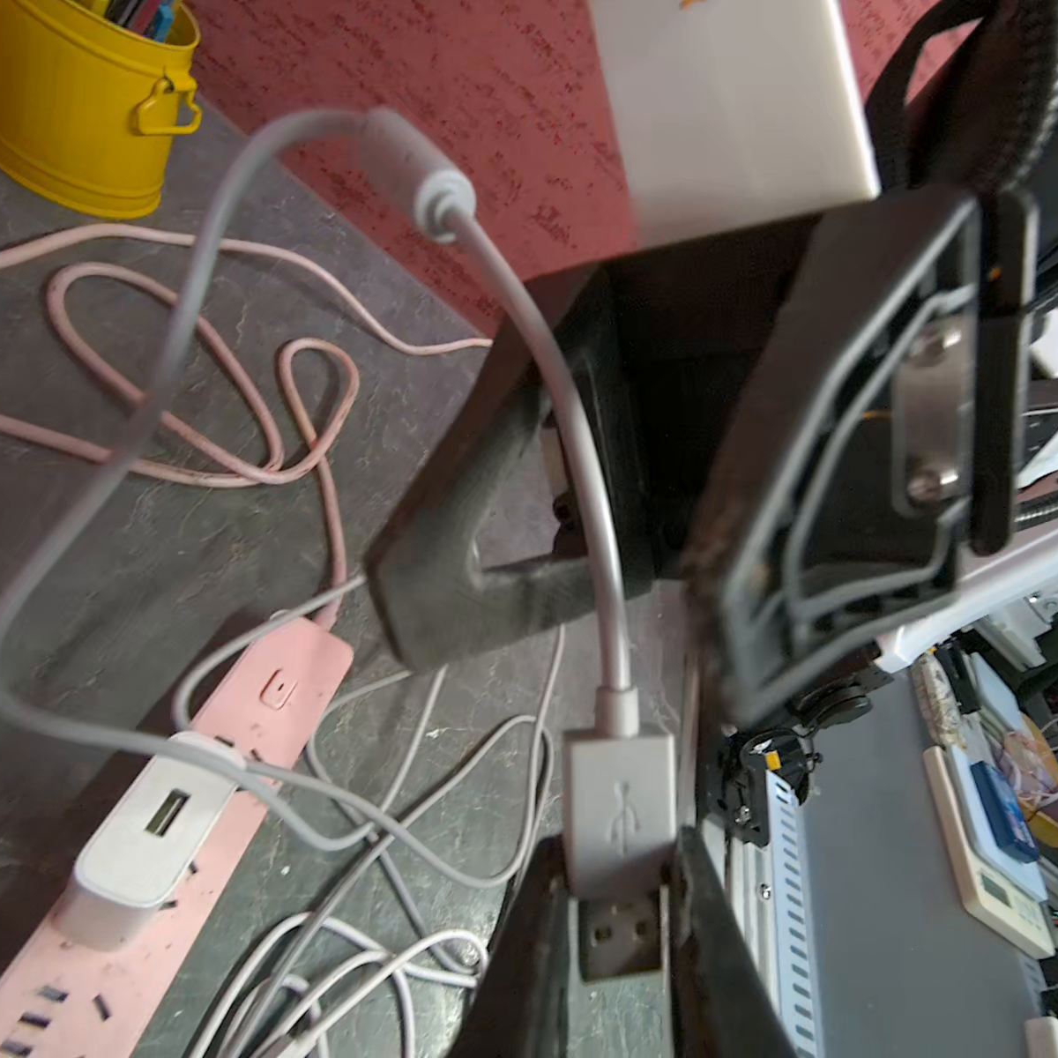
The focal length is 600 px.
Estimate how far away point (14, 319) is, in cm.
31.8
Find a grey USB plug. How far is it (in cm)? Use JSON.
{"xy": [619, 796], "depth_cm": 8.8}
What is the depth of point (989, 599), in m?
0.401
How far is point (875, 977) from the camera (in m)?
0.463
